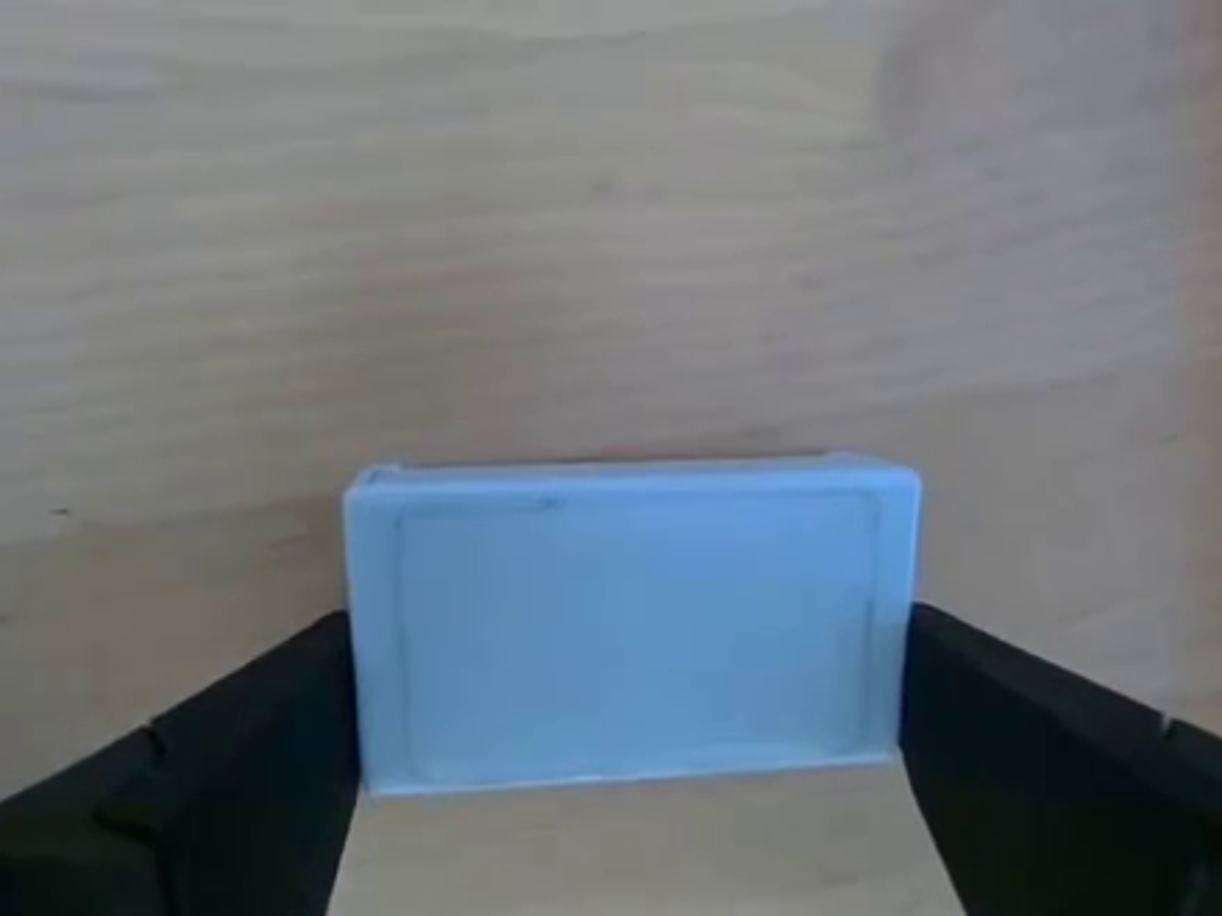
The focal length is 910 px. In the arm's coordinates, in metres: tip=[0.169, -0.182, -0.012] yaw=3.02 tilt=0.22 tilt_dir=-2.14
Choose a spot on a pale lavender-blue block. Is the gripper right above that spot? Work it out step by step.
Pale lavender-blue block: pixel (624, 619)
Spot straight below the gripper: (638, 649)
Offset right in the picture ~ -0.004 m
Offset up in the picture ~ 0.008 m
Picture right, in the arm's axes = (cos(yaw), sin(yaw)) = (cos(3.02), sin(3.02)) = (-0.993, 0.121)
Picture up, in the arm's axes = (-sin(yaw), cos(yaw)) = (-0.121, -0.993)
Move = offset right * picture right + offset up * picture up = -0.004 * (-0.993, 0.121) + 0.008 * (-0.121, -0.993) = (0.003, -0.008) m
Goal = tip + move = (0.169, -0.182) + (0.003, -0.008) = (0.172, -0.190) m
Length of the move = sqrt(0.003**2 + (-0.008)**2) = 0.009 m
Lined up (within 0.02 m)? 0.009 < 0.02, so yes
